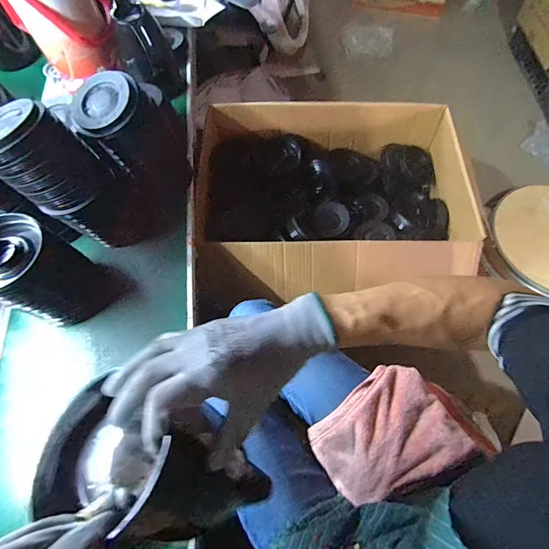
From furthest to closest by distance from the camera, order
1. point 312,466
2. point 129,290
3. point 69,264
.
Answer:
point 129,290 > point 69,264 > point 312,466

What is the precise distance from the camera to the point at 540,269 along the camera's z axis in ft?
3.185

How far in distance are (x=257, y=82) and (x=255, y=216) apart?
0.691 m

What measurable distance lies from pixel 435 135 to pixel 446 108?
8.8 centimetres

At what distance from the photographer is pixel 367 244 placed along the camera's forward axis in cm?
76.2

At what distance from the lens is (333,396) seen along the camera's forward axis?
22.30 inches

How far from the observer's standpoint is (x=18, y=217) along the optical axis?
562 millimetres

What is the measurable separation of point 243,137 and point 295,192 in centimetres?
21.8

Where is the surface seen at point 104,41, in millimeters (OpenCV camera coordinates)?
(-378, -524, 773)

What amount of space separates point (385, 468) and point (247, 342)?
321 mm

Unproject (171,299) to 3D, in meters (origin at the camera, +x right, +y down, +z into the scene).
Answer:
(-0.217, 0.044, 0.811)

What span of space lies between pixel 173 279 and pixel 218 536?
0.473m

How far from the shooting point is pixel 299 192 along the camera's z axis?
1.046m

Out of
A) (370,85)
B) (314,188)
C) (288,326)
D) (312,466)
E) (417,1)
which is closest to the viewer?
(288,326)

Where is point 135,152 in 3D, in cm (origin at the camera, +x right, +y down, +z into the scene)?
(-27.3, -24.8, 71.2)

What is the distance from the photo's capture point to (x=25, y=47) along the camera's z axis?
969 millimetres

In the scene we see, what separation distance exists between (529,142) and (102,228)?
5.917 feet

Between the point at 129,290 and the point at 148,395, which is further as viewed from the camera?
the point at 129,290

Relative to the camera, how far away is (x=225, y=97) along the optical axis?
1381 millimetres

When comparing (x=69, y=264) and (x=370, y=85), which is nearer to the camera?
(x=69, y=264)

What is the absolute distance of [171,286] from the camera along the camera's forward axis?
81.6 centimetres

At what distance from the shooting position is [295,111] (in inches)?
38.86

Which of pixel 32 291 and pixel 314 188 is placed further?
pixel 314 188
